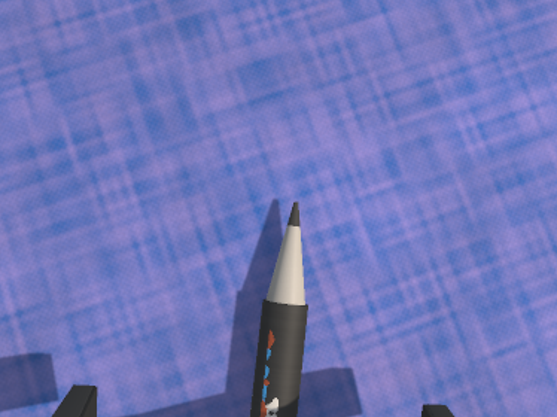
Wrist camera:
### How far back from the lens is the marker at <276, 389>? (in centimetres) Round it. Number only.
15

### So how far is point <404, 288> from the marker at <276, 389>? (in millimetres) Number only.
49

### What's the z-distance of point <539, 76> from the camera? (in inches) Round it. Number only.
7

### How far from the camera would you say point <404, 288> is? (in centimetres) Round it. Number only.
17

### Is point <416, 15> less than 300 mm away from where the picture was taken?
yes

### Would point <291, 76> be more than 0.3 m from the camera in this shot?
no

